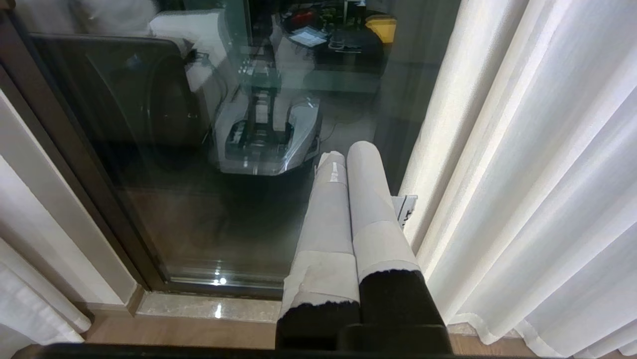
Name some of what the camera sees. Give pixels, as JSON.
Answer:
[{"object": "pale stone sill", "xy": [209, 309]}]

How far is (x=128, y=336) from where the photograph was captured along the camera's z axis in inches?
38.81
